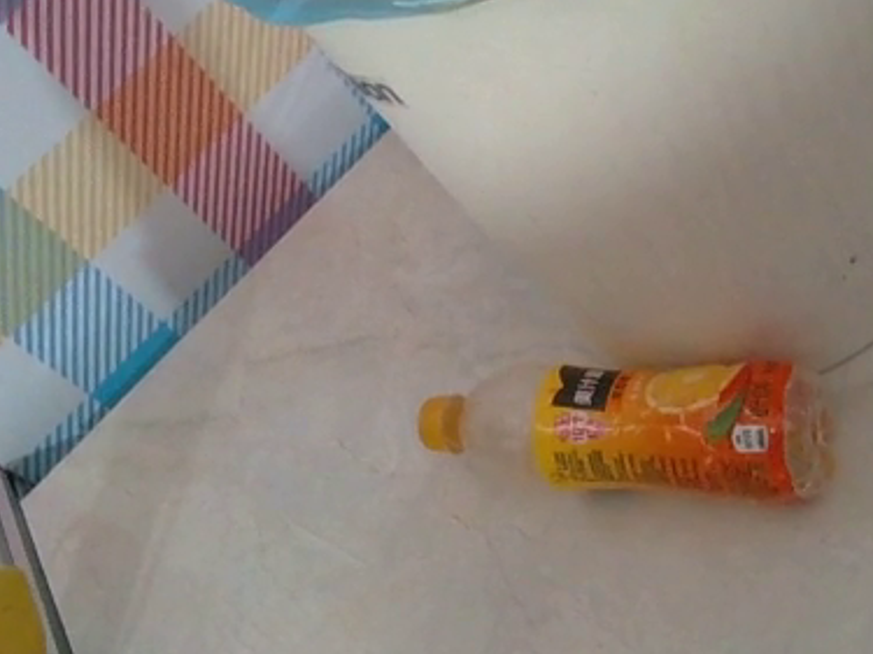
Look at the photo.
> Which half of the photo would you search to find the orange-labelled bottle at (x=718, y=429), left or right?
right
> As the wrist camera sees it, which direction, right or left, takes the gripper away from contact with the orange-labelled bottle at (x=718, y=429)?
left
